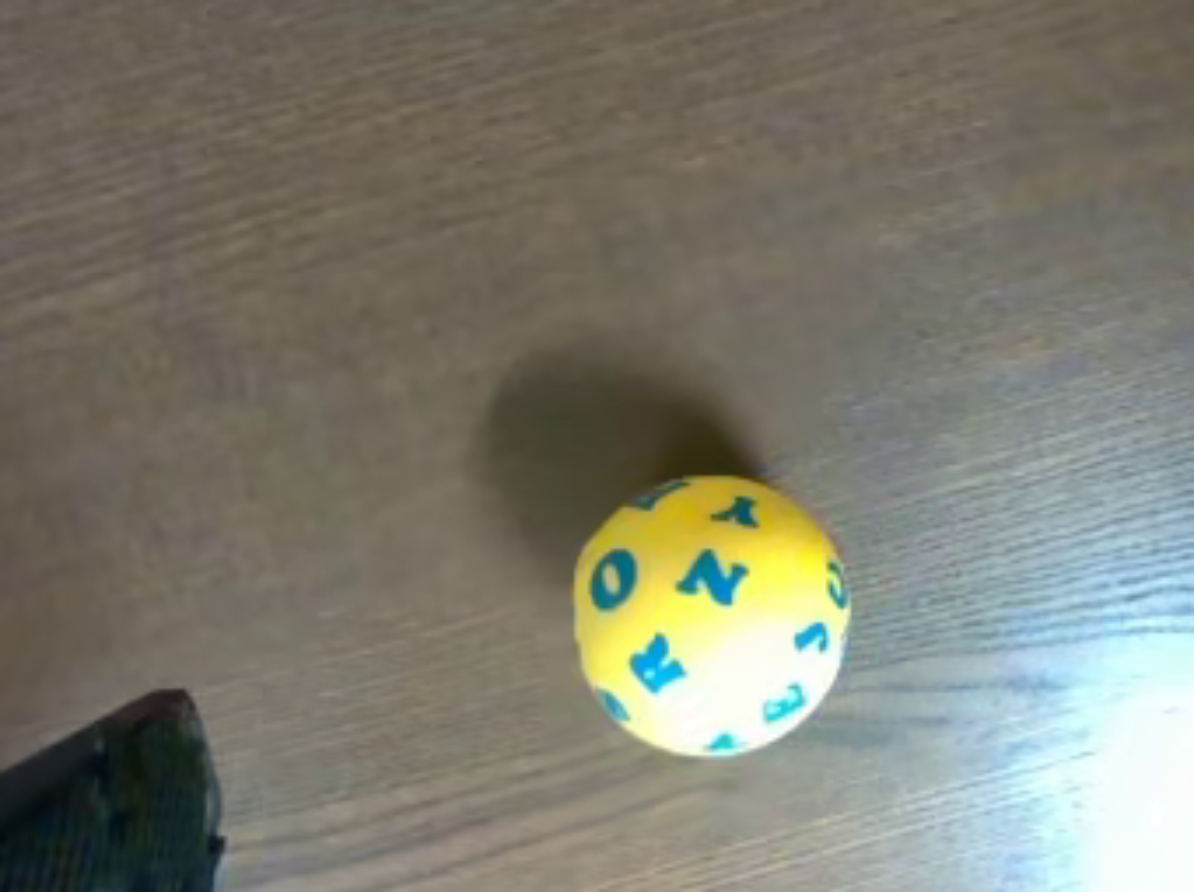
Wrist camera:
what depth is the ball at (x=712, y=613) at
0.246 meters, roughly.
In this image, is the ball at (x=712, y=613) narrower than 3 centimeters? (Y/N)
N
